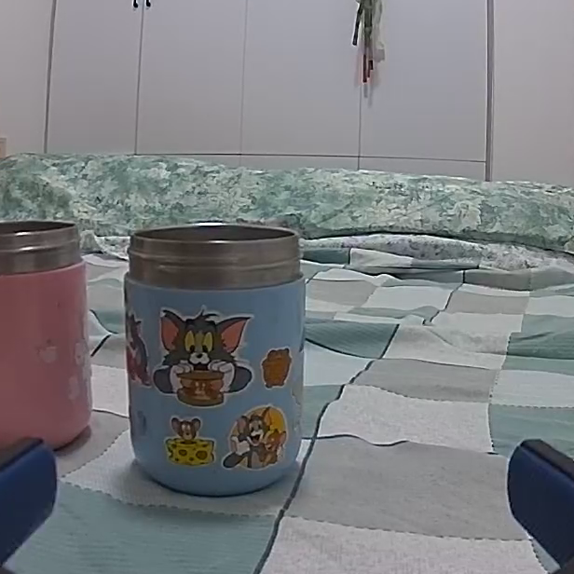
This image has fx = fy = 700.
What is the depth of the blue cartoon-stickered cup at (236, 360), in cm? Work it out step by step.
Actual size: about 7.7 cm
Edge pixels: (126, 360), (301, 360)
Size in the image = 301 - 126 = 175 px
Distance from the camera = focal length * actual size / size in the image = 700 * 7.7 / 175 = 30.8 cm
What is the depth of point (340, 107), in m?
2.392
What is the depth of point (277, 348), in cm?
29.3
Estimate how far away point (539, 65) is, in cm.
218.0
